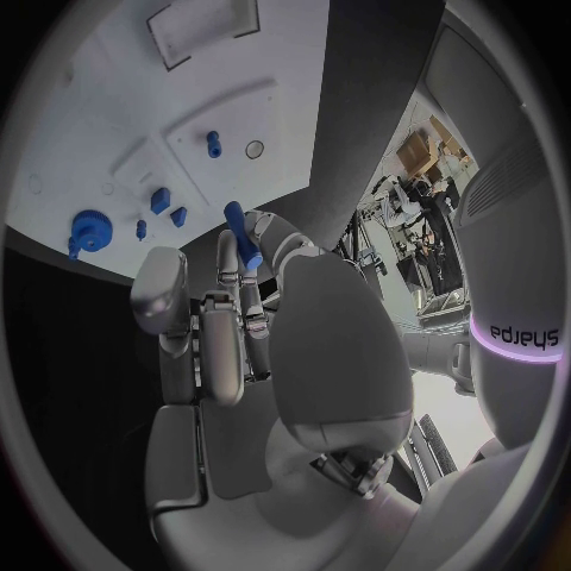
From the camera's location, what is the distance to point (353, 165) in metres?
0.26

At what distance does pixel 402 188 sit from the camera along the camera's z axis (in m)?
1.99

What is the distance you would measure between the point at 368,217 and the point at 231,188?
346.8 cm

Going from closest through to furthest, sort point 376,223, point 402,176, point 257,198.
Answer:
point 257,198 → point 402,176 → point 376,223

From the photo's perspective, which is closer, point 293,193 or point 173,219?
point 173,219

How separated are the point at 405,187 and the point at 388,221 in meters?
0.58

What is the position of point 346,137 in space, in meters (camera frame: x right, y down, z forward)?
(0.100, -0.183, 0.194)

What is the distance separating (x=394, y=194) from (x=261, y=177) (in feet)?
10.06

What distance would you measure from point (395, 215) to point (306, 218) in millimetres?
2602

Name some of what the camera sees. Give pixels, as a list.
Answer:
- blue round knob (88, 227)
- small blue peg (242, 236)

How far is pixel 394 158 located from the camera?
4.974 ft

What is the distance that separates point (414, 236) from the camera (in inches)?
88.80

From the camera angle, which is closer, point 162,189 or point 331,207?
point 162,189

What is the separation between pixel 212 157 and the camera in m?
0.13

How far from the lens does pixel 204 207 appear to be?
0.21 m

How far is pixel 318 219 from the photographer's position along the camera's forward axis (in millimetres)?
406

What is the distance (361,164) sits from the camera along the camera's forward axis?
25.9cm

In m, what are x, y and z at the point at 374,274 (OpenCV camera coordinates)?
(0.976, -0.094, 1.523)
